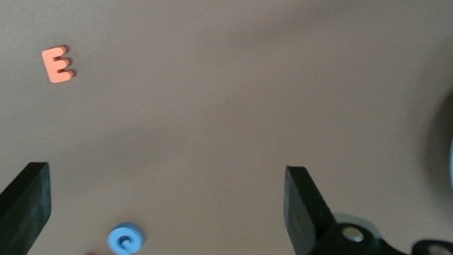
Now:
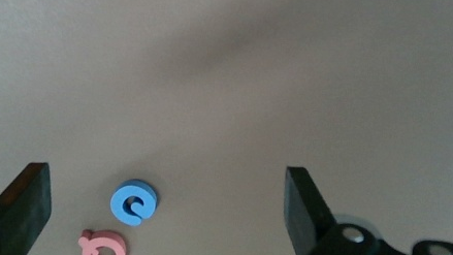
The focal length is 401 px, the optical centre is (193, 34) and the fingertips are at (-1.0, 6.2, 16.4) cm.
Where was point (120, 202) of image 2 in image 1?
[114, 238]
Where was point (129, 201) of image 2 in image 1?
[121, 239]
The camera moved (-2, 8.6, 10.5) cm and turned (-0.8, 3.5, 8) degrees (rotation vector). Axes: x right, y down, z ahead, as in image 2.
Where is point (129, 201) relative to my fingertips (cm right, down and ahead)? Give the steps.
In image 1: (121, 239)
Lens distortion: small
With the camera's turn undone = (121, 239) rotated by (0.8, -3.5, -8) degrees = (125, 244)
Shift in y = 244 - 201 = 43 px
Pixels from centre = 244 - 34 = 210 px
Depth = (focal length · move down - pixels from centre · move ahead) / shift = (401 · 8.6 - 210 · 10.5) / 43 = (3448.6 - 2205) / 43 = 1243.6 / 43 = 28.9 cm
Right of the camera = (x - centre x) · depth / focal length = (129 - 193) · 28.9 / 401 = -4.6 cm
Down from the camera = (y - centre y) · depth / focal length = (201 - 34) · 28.9 / 401 = 12.0 cm
From the fingertips = (right, down, depth) - fingertips = (-4.6, 12.0, 28.9) - (-1.0, 6.2, 16.4) = (-3.6, 5.8, 12.5) cm
Between the fingers? no
